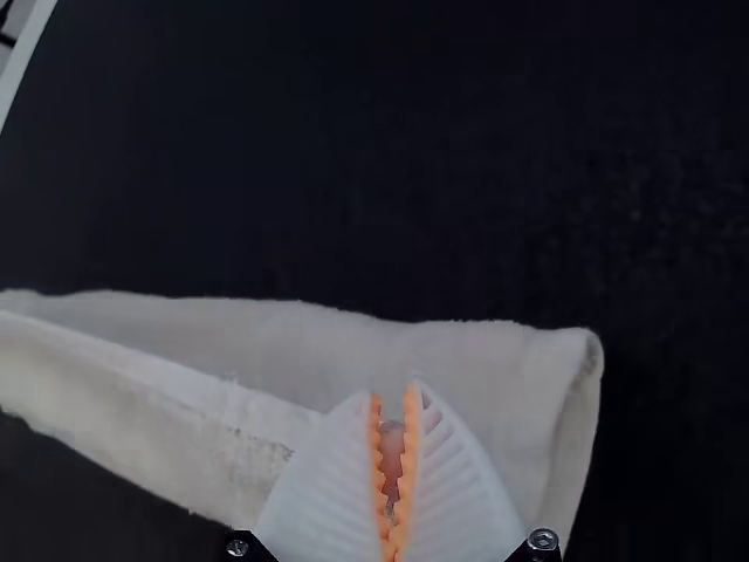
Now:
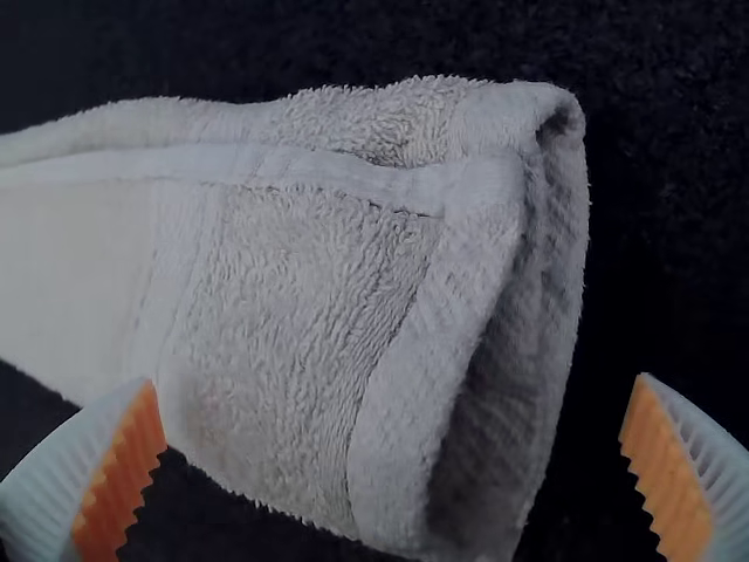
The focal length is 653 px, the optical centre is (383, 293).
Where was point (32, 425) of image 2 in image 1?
[141, 536]
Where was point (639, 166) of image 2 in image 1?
[628, 393]
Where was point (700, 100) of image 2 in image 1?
[666, 354]
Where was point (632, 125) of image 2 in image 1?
[626, 370]
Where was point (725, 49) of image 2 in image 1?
[684, 323]
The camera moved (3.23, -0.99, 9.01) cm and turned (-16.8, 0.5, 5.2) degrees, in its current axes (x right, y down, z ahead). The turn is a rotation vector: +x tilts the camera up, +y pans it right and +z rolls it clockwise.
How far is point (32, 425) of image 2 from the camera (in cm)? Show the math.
Same point in image 1: (141, 536)
Lens distortion: too large to triangulate
Depth ~ 24.9 cm
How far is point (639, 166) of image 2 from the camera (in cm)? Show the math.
Same point in image 1: (628, 393)
Lens distortion: too large to triangulate
Depth ~ 10.6 cm
